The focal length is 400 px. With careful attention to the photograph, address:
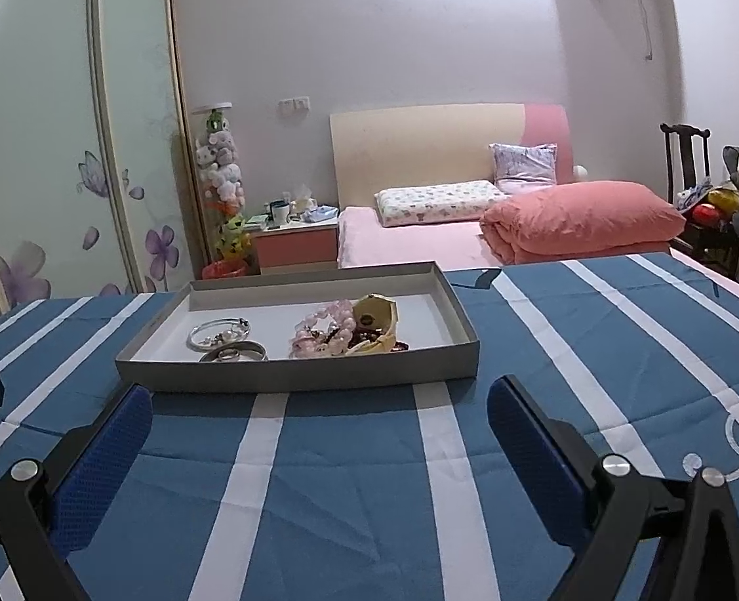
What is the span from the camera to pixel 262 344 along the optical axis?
40.9 centimetres

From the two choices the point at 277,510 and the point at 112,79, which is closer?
the point at 277,510

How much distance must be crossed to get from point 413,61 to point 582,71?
1.161 metres

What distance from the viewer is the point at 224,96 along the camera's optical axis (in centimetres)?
207.2

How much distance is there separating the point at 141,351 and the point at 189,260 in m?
1.994

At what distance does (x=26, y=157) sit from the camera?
885 mm

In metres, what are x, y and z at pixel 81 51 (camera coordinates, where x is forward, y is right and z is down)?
(1.090, -1.141, -0.995)

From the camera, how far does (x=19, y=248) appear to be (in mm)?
885

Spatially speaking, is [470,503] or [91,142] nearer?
[470,503]

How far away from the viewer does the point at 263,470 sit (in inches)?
9.92

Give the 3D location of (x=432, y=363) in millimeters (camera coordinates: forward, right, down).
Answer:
(323, 51, 51)

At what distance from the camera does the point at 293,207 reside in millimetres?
2210

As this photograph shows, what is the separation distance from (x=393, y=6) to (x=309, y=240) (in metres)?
1.479

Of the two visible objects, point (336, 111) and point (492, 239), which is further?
point (336, 111)

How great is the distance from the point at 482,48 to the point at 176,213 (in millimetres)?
2050

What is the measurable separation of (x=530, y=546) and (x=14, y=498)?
0.741 feet

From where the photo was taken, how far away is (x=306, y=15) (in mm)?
1911

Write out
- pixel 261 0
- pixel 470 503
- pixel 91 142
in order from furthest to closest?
1. pixel 261 0
2. pixel 91 142
3. pixel 470 503

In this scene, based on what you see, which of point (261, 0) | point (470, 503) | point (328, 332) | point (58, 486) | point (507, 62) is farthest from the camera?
point (507, 62)

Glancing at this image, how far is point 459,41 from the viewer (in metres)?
2.008

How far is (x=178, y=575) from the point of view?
0.552ft

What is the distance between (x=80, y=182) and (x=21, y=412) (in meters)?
1.308

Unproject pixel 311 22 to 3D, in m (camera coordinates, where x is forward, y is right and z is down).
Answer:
(1.931, -0.294, -1.602)
